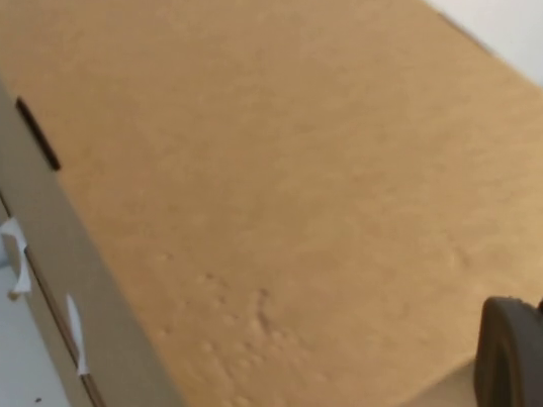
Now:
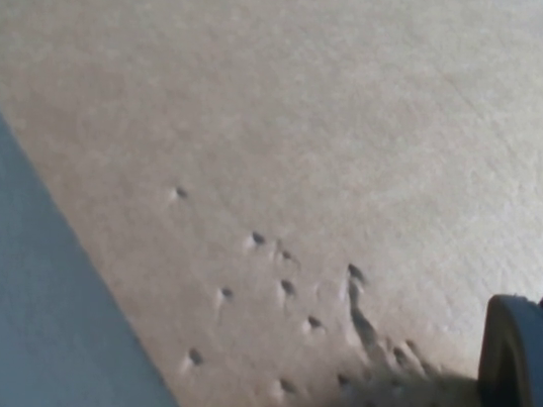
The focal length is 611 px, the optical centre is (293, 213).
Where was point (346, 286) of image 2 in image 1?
[255, 300]
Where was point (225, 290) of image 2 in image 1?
[186, 302]
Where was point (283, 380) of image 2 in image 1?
[210, 343]
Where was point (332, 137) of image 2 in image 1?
[264, 222]
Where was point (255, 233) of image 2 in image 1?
[207, 275]
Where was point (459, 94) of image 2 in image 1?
[362, 188]
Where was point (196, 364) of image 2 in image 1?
[166, 335]
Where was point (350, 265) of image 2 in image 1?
[260, 289]
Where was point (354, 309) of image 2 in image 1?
[258, 311]
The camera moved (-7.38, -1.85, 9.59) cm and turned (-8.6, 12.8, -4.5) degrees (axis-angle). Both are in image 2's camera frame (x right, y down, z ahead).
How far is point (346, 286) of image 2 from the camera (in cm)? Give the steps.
In image 1: (255, 300)
Lens distortion: small
Without the rotation = (255, 300) rotated by (8.6, -12.8, 4.5) degrees = (111, 200)
Parallax in x = 111 − 346 = -235 px
Pixels from centre = 111 − 293 = -182 px
Depth = (focal length × move right − pixels from centre × move ahead) ÷ parallax = (611 × (-7.38) − (-182) × 9.59) ÷ (-235) = (-4509.18 − (-1745.38)) ÷ (-235) = -2763.8 ÷ (-235) = 11.8 cm
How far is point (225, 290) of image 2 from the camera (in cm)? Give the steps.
In image 1: (186, 302)
Lens distortion: small
Without the rotation = (186, 302) rotated by (8.6, -12.8, 4.5) degrees = (35, 198)
Parallax in x = 35 − 225 = -190 px
Pixels from centre = 35 − 293 = -258 px
Depth = (focal length × move right − pixels from centre × move ahead) ÷ parallax = (611 × (-7.38) − (-258) × 9.59) ÷ (-190) = (-4509.18 − (-2474.22)) ÷ (-190) = -2034.96 ÷ (-190) = 10.7 cm
